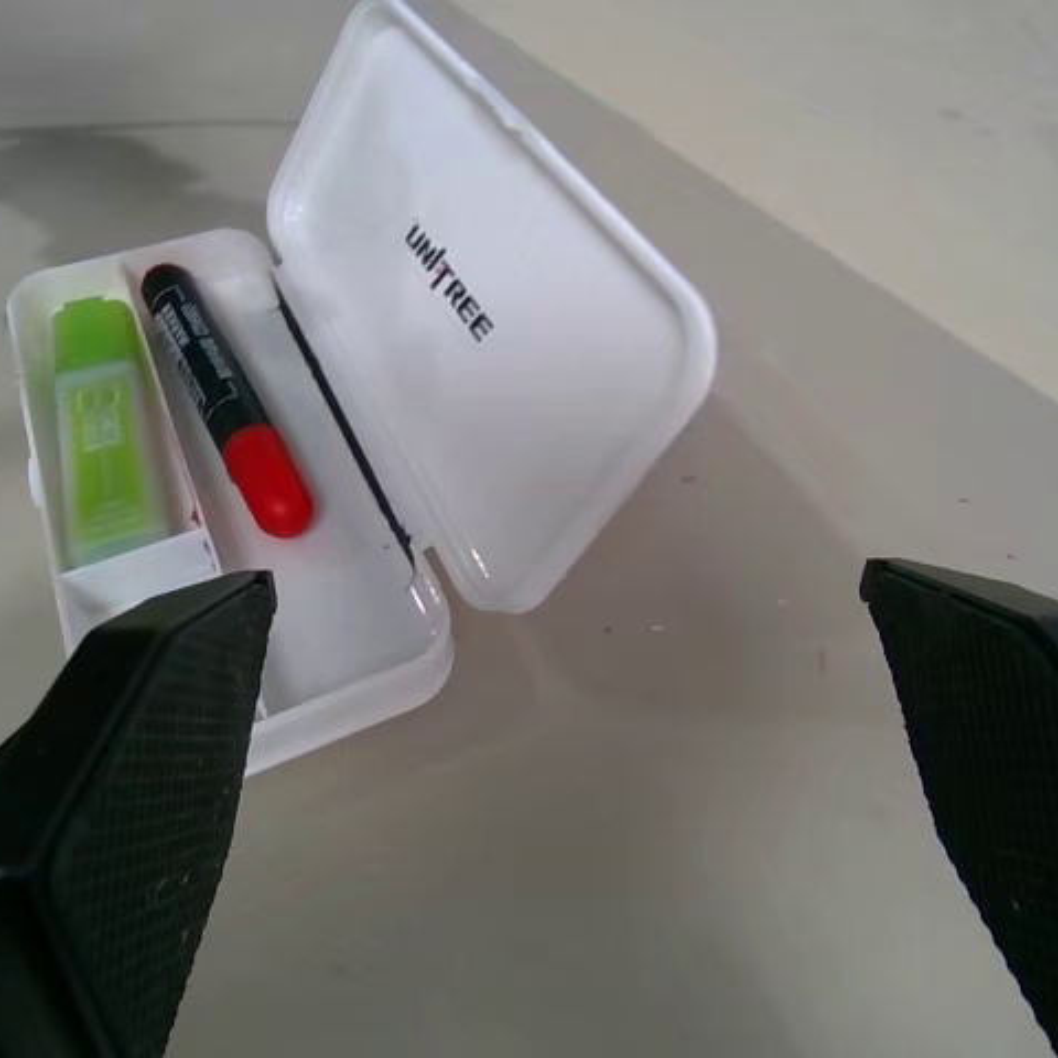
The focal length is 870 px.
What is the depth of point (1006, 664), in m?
0.075
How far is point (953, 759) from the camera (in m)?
0.082
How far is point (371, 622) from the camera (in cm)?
22.5
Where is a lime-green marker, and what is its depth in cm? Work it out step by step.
Pixel: (113, 512)
Edge pixels: (60, 435), (147, 424)
Apparent span = √((147 − 60)² + (435 − 424)²) = 88 px
Actual span ≈ 2.4 cm
Depth = focal length × actual span ÷ apparent span = 870 × 2.4 ÷ 88 = 23.7 cm
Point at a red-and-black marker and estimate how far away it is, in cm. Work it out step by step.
Pixel: (261, 463)
Edge pixels: (201, 414), (250, 387)
Apparent span = √((250 − 201)² + (414 − 387)²) = 56 px
Actual span ≈ 1.6 cm
Depth = focal length × actual span ÷ apparent span = 870 × 1.6 ÷ 56 = 24.9 cm
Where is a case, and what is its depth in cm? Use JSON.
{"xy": [472, 351], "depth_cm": 22.2}
